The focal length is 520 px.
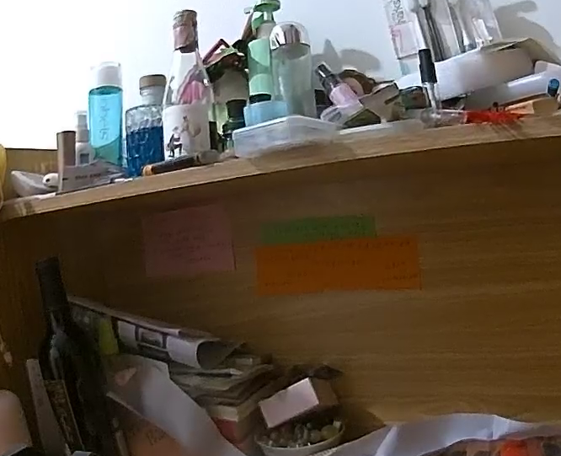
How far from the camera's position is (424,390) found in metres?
0.563

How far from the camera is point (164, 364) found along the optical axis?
0.552m

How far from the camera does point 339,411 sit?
0.595m

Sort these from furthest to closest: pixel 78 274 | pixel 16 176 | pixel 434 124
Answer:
pixel 78 274 → pixel 16 176 → pixel 434 124

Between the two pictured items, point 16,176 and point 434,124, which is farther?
point 16,176

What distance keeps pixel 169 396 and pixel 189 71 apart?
1.119ft

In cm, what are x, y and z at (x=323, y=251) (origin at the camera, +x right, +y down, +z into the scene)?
(5.0, 2.8, 60.9)

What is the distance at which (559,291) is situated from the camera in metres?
0.497

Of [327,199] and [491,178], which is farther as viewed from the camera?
[327,199]

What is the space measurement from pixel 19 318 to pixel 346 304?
1.316 ft

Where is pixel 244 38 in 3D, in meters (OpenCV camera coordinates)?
(-0.043, -0.219, 0.569)

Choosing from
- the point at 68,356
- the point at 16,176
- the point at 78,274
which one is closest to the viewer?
the point at 68,356

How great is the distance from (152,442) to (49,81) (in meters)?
0.601

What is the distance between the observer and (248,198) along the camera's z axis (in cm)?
64.6

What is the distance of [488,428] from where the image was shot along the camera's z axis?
0.528 m

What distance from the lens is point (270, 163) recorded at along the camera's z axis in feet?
1.304

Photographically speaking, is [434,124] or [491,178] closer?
[434,124]

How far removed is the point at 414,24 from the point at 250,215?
0.301 meters

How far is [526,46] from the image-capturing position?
15.68 inches

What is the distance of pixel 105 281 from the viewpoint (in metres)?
0.741

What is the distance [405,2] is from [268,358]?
450mm

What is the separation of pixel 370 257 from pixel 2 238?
0.442m

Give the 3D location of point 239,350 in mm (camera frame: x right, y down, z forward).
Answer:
(-53, 155, 649)
